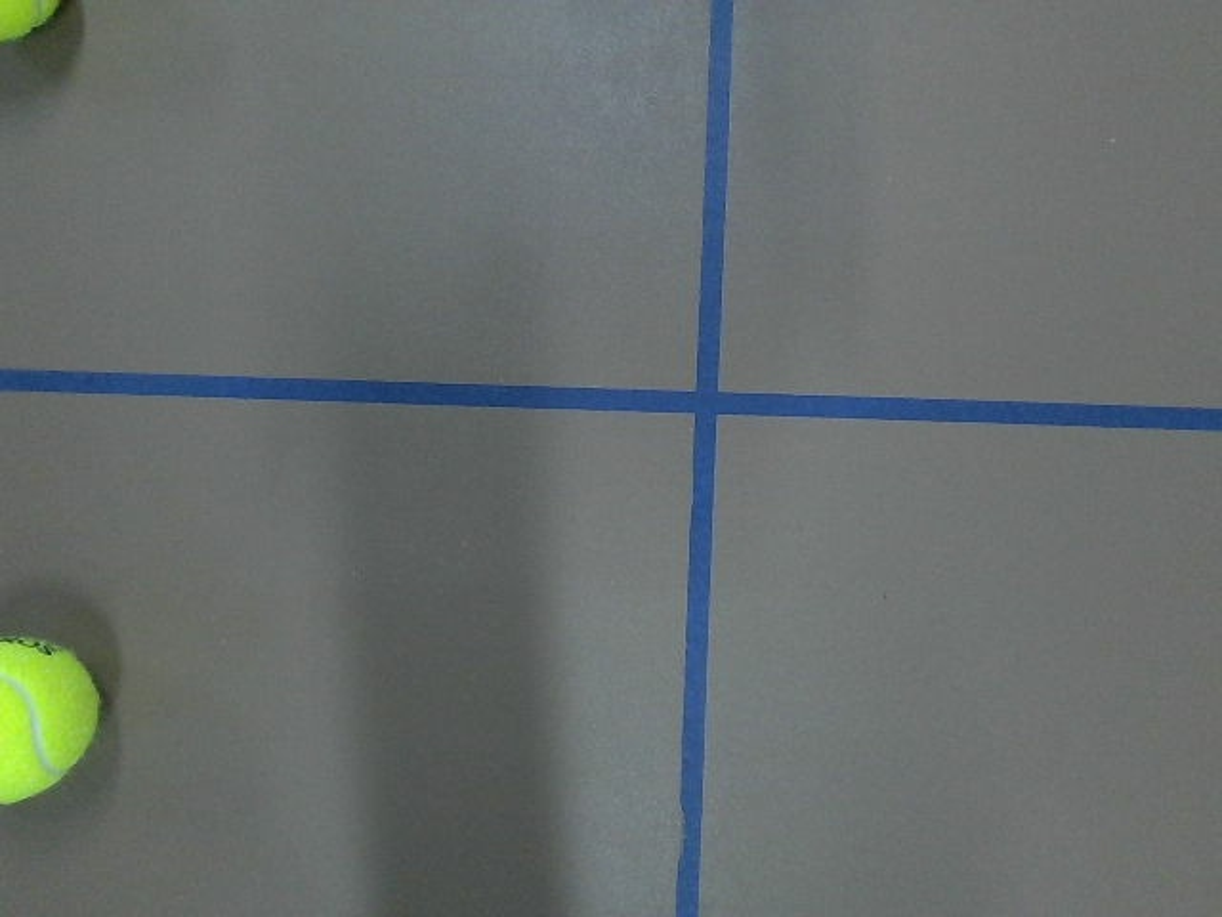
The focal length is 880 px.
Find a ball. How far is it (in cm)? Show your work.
Position in the image: (48, 692)
Edge pixels: (50, 642), (50, 786)
Apparent span = 786 - 642 = 144 px
Actual span: about 5.8 cm
Depth = focal length * actual span / apparent span = 880 * 5.8 / 144 = 35.4 cm
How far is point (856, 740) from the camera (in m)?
0.399
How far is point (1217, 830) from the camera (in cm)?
39.5
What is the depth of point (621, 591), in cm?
40.2
